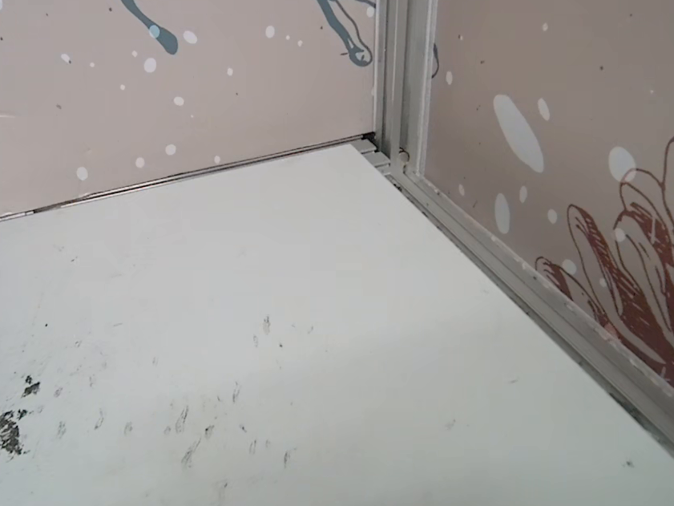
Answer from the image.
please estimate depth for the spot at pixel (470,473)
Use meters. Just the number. 0.232
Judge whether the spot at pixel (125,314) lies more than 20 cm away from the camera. yes
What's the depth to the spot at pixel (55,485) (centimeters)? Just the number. 22.2
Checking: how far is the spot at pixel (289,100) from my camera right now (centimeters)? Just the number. 50.0
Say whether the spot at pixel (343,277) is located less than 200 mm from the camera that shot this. no
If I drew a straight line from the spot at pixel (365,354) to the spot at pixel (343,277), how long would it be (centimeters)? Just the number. 6.4
